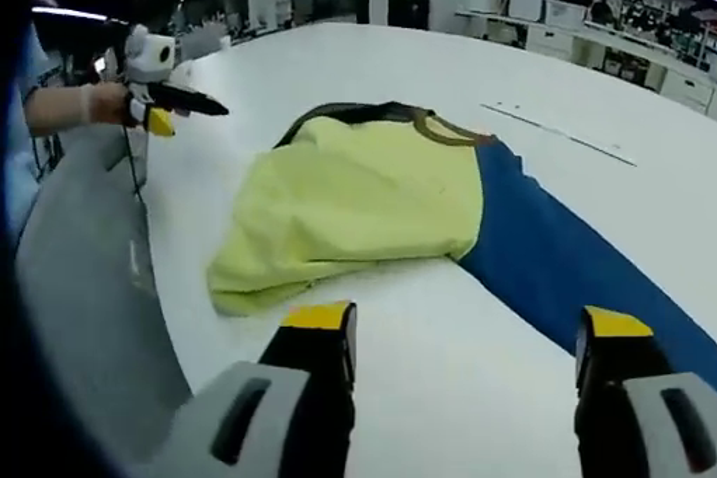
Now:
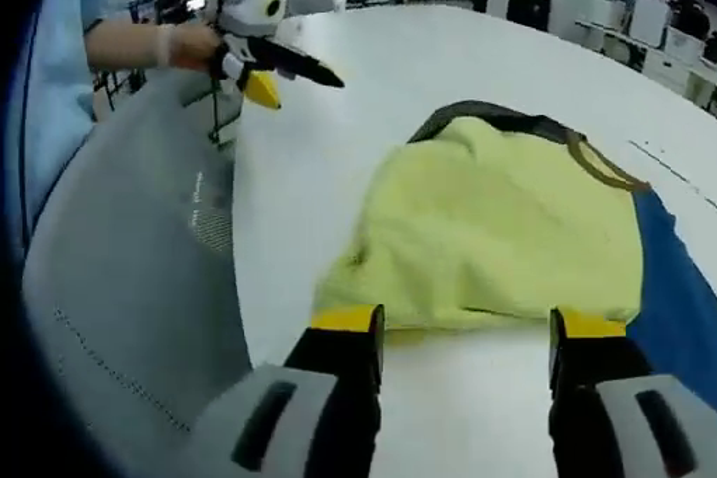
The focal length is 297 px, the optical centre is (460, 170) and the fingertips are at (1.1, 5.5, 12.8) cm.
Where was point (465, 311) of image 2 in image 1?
[307, 263]
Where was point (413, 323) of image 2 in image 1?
[268, 282]
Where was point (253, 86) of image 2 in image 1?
[153, 122]
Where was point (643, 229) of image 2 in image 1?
[484, 173]
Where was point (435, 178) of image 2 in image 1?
[289, 172]
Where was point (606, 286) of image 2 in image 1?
[441, 226]
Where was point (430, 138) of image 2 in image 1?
[288, 141]
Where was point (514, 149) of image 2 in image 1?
[359, 135]
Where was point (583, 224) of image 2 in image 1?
[418, 181]
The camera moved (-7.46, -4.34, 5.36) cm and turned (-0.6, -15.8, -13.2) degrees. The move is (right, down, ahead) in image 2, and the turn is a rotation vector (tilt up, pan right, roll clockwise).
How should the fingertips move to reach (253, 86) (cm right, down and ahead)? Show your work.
In image 1: (153, 122)
Lens distortion: too large to triangulate
Estimated depth: about 22.1 cm
Right of the camera: about -19.5 cm
Down from the camera: about -7.9 cm
Offset = (right, down, depth) - fingertips = (-19.5, -7.9, 22.1) - (1.1, 5.5, 12.8) = (-20.6, -13.4, 9.3) cm
If I closed now, would that point be between the fingertips? no
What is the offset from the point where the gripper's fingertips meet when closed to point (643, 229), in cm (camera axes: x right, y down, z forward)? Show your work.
In image 1: (484, 173)
Lens distortion: too large to triangulate
Estimated depth: about 26.5 cm
Right of the camera: about 19.2 cm
Down from the camera: about 6.2 cm
Offset = (right, down, depth) - fingertips = (19.2, 6.2, 26.5) - (1.1, 5.5, 12.8) = (18.1, 0.7, 13.7) cm
If I closed now, would that point be between the fingertips? no
